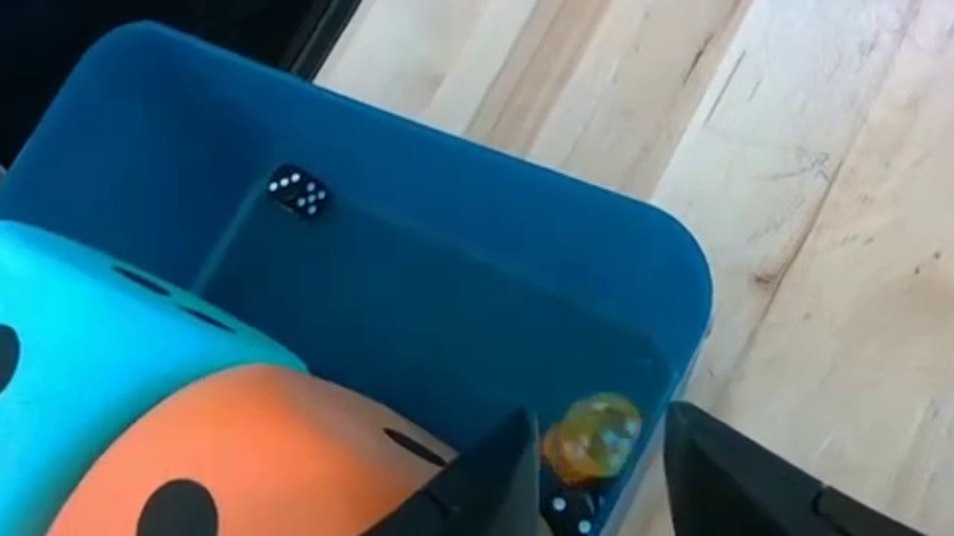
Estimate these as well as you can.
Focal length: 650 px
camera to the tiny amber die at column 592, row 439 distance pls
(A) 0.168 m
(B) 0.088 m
A
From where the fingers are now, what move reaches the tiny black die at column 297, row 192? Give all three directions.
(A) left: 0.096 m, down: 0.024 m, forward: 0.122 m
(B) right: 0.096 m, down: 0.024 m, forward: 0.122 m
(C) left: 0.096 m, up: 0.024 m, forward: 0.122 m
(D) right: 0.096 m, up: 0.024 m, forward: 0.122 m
C
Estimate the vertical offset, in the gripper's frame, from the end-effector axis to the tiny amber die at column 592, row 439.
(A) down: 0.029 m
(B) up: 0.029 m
A
